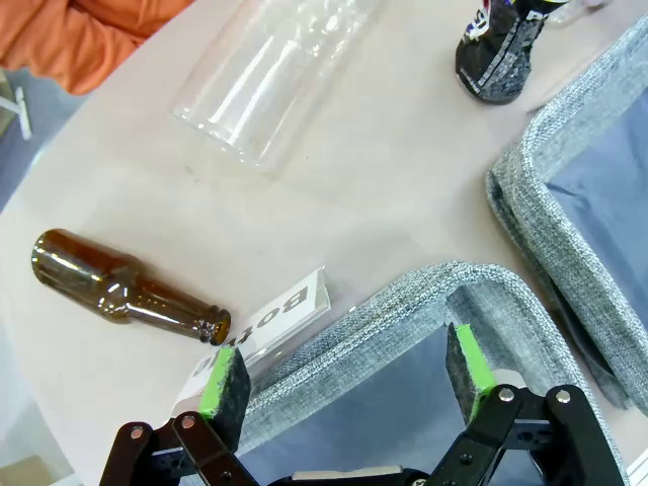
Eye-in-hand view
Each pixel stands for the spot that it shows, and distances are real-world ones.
Straight-line distance, the point at (x=502, y=430) to the point at (x=221, y=73): 31.2 cm.
Measured from the camera, the point at (x=136, y=98) is 29.4 cm away.
Ranking the point at (x=502, y=430) and the point at (x=353, y=399) by depth, the farther comes out as the point at (x=353, y=399).
The depth of the point at (x=343, y=309) is 24.5 cm.
Measured point to point, the point at (x=343, y=309) and the point at (x=158, y=18) are 41.0 cm apart.
